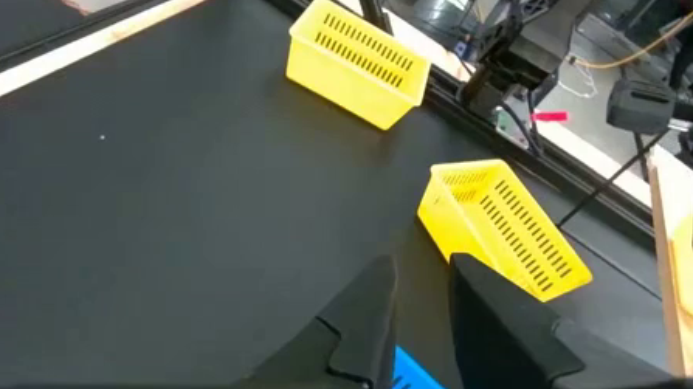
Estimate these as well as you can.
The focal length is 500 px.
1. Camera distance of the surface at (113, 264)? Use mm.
Approximately 338 mm.
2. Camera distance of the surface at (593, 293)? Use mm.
Approximately 535 mm.
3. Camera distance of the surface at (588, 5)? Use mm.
Approximately 521 mm.
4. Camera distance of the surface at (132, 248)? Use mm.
Approximately 351 mm.
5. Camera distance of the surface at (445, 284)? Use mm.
Approximately 451 mm.
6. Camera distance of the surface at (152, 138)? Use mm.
Approximately 423 mm.
